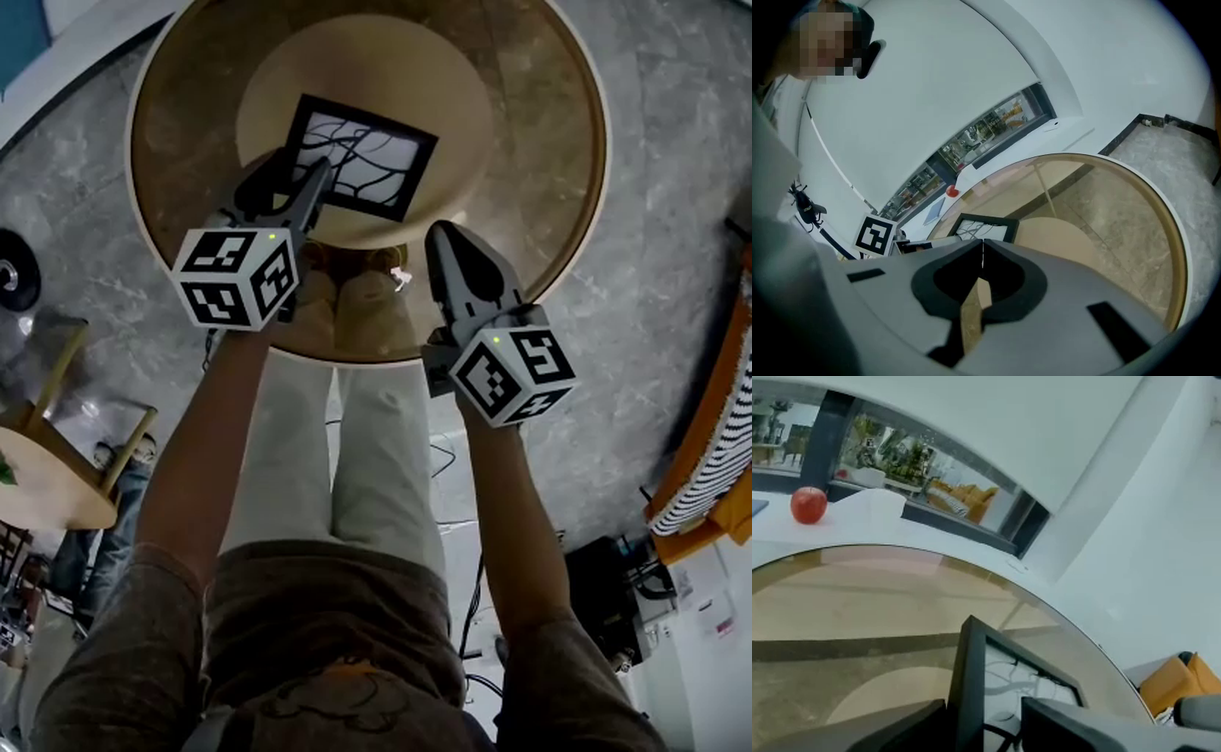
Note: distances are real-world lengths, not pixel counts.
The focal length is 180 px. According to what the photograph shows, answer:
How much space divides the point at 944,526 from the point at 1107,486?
2.349ft

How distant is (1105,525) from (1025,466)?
442 millimetres

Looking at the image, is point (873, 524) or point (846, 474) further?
point (846, 474)

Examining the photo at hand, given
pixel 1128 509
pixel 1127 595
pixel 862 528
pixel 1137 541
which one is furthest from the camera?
pixel 1127 595

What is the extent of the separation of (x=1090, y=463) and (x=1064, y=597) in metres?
0.689

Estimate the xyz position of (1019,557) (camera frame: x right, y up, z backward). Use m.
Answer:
(0.173, 0.038, -0.987)

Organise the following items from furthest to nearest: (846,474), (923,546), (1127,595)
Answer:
1. (1127,595)
2. (846,474)
3. (923,546)

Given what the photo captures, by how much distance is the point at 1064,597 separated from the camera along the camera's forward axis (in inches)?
38.30

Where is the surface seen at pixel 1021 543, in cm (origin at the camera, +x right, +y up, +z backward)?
(18.6, 11.0, -99.3)

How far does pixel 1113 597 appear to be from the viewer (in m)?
1.428

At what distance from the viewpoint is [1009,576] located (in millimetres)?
648

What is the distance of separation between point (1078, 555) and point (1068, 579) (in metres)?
0.142

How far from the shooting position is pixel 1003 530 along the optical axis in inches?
43.12

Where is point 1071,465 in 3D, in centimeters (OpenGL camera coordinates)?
(35.0, 43.4, -73.8)

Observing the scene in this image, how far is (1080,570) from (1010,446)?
0.648 metres

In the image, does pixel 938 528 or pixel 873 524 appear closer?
pixel 873 524

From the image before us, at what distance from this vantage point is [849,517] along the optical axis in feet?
1.120

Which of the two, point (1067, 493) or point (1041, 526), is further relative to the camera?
point (1041, 526)

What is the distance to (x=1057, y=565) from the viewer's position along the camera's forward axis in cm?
84.3

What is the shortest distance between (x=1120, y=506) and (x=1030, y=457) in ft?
1.550

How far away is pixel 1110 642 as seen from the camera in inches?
53.50

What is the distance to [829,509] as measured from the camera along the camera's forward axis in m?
0.311

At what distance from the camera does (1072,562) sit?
0.792 m
